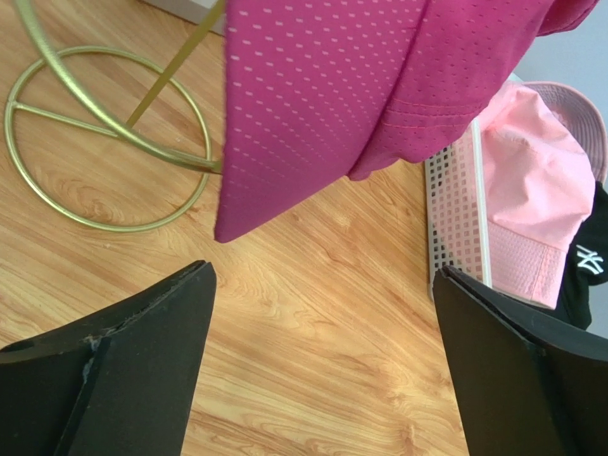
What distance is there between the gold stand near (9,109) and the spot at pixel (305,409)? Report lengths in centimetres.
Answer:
Somewhere around 34 centimetres.
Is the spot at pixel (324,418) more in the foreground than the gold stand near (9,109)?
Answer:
No.
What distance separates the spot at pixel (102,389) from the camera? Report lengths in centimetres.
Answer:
8 centimetres, roughly.
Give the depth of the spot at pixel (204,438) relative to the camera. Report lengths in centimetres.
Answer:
I'd estimate 32 centimetres.
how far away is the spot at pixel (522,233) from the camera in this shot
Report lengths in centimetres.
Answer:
The spot at pixel (522,233) sits about 42 centimetres away.
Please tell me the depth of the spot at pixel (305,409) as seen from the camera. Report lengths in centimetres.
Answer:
39 centimetres.
